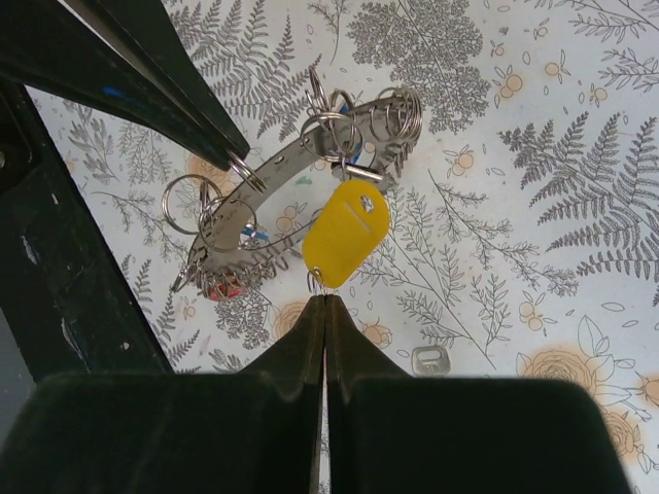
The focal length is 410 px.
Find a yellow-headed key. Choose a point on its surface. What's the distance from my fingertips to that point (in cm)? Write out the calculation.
Where the fingertips would meet: at (326, 303), depth ≈ 14.9 cm
Yellow-headed key: at (345, 234), depth ≈ 13.2 cm
Ahead = object depth - fingertip depth = 13.2 - 14.9 = -1.7 cm
Right of the fingertips ≈ 0.6 cm
Down from the fingertips ≈ -2.5 cm
Straight-line distance = √(ahead² + right² + down²) = √((-1.7)² + 0.6² + (-2.5)²) = 3.1 cm
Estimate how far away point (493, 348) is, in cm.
26.2
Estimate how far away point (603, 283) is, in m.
0.249
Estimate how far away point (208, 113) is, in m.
0.119
